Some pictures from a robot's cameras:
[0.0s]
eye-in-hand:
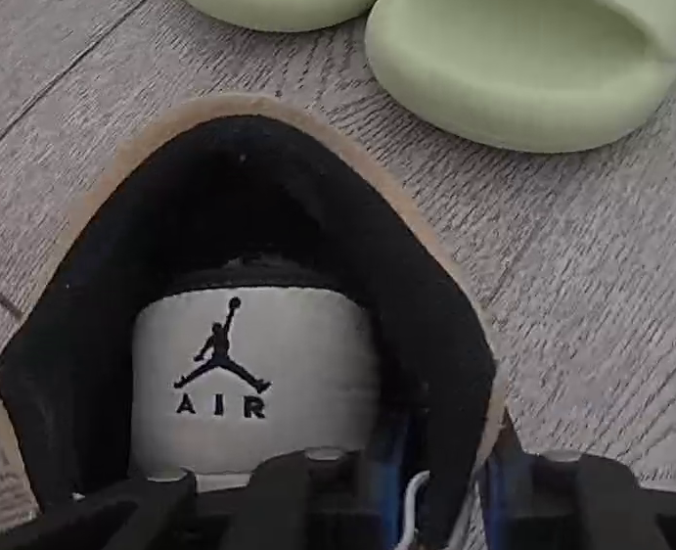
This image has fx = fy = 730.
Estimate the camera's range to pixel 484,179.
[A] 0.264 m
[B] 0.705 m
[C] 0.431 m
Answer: A
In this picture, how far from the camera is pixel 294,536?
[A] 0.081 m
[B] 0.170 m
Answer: A
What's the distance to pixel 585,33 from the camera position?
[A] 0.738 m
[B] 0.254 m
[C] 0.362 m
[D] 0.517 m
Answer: B
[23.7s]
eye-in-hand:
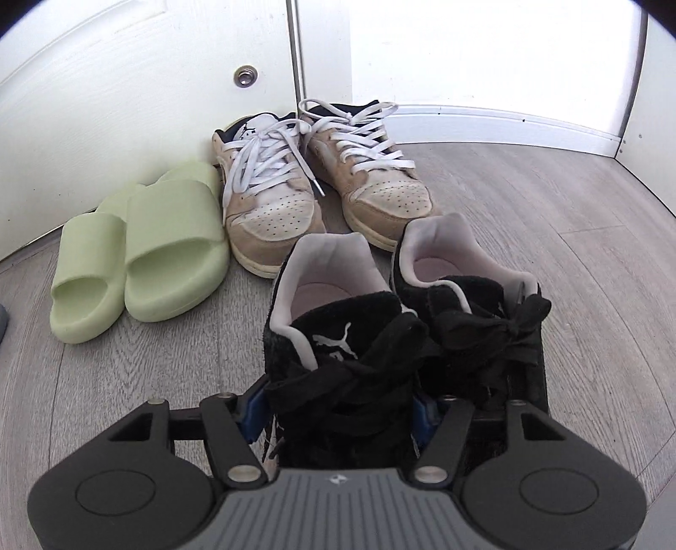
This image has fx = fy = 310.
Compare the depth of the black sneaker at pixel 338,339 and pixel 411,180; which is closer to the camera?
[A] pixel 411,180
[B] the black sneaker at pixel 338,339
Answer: B
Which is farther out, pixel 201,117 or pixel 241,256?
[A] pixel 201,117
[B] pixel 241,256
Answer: A
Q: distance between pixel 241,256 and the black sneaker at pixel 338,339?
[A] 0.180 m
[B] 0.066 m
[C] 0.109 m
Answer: A
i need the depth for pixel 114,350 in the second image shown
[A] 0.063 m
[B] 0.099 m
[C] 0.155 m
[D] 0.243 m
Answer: D
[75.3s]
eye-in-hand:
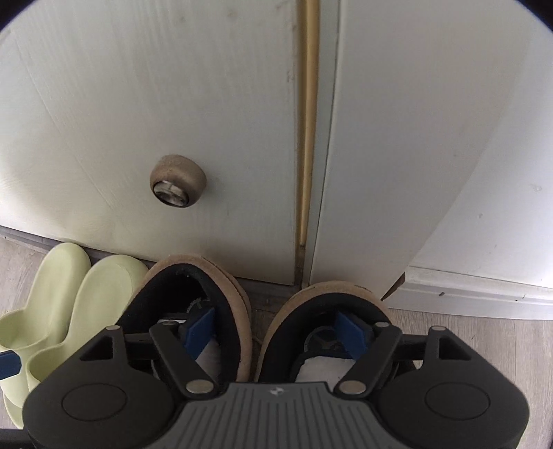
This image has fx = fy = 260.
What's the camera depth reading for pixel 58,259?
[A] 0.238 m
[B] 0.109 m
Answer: A
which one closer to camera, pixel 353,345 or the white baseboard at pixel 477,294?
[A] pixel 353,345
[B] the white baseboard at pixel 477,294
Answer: A
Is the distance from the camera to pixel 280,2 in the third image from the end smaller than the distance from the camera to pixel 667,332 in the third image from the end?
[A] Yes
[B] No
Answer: B
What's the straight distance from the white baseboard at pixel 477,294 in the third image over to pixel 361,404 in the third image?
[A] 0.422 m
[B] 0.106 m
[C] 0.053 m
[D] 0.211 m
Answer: D
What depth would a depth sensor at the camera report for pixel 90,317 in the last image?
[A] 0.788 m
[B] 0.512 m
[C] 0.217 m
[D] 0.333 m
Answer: C
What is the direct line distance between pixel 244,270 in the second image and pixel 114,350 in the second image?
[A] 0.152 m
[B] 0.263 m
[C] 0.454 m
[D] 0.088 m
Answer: A
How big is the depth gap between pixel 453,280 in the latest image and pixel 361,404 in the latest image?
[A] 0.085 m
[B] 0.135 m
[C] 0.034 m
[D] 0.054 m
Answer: B
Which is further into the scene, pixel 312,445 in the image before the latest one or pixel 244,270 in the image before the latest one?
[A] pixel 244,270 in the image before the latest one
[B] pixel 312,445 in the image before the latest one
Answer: A
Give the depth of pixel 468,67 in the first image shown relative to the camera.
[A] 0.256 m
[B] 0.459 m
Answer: A
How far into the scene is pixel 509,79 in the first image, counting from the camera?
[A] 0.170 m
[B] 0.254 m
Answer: B
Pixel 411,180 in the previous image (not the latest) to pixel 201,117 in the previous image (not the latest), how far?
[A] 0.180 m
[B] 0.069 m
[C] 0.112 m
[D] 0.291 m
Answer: D
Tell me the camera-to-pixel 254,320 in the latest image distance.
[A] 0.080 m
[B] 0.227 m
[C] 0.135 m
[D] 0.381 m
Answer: B
